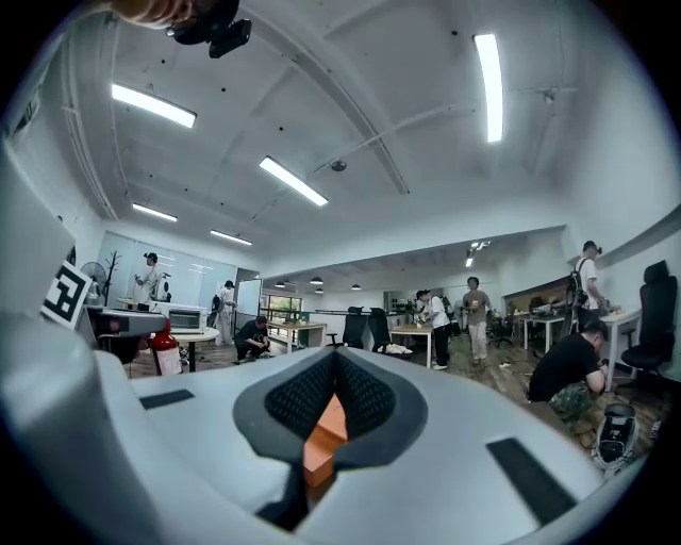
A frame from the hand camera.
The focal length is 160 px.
Of the spot at (320, 241) and the spot at (384, 157), the one farther from the camera is the spot at (320, 241).
Between the spot at (214, 243) and the spot at (449, 356), the one that lies farther from the camera is the spot at (214, 243).
The distance between the lens and the spot at (318, 219) is 4.46 m.
